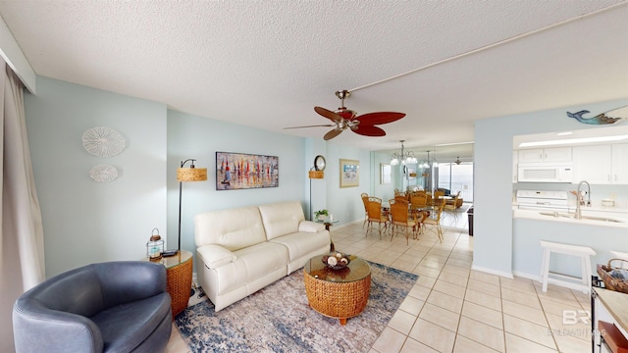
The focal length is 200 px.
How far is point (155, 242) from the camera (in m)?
2.320
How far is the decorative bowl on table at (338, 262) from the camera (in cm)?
230.9
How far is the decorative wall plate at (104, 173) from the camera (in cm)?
212.1
